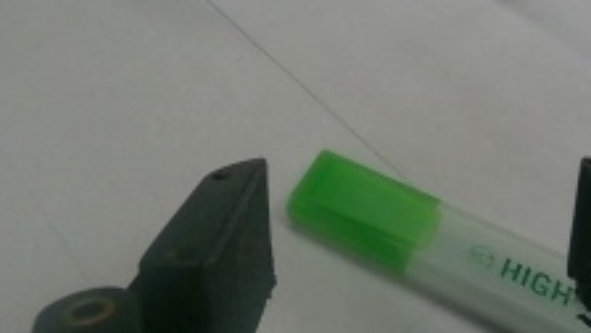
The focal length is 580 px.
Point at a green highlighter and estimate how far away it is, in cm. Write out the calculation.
Pixel: (455, 255)
Edges: (461, 307), (500, 229)
Size in the image = √((500 - 461)² + (307 - 229)²) = 87 px
Real size ≈ 2.4 cm
Depth = focal length × real size / size in the image = 580 × 2.4 / 87 = 16.0 cm
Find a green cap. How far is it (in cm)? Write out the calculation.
Pixel: (373, 215)
Edges: (301, 182), (425, 239)
Size in the image = √((425 - 301)² + (239 - 182)²) = 136 px
Real size ≈ 4.0 cm
Depth = focal length × real size / size in the image = 580 × 4.0 / 136 = 17.1 cm
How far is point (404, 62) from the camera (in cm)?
21.0
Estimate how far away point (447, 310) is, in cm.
16.1
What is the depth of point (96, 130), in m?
0.195
